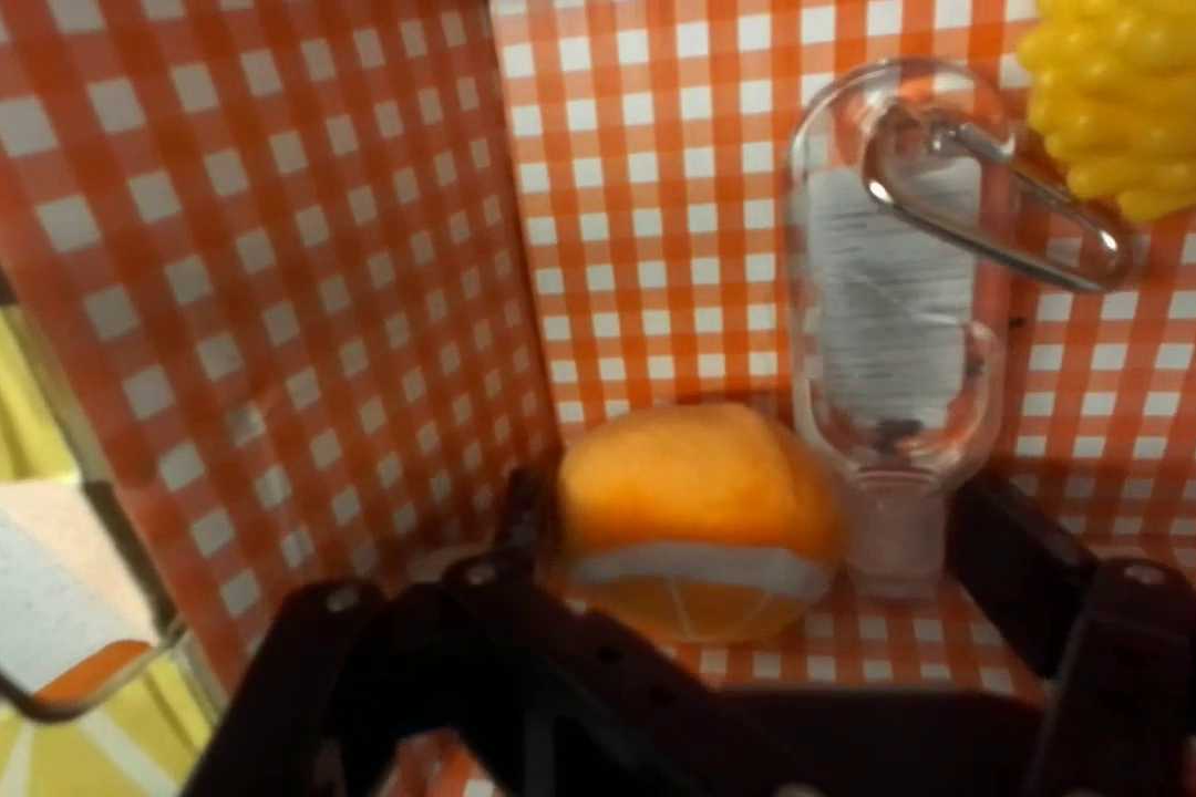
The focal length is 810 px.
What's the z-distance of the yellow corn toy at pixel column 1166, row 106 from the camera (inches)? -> 4.3 in
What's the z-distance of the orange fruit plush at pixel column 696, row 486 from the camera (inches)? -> 5.9 in
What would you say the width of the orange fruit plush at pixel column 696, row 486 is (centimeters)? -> 5.5 cm
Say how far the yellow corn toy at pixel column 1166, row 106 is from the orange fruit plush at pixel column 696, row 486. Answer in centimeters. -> 9.0 cm
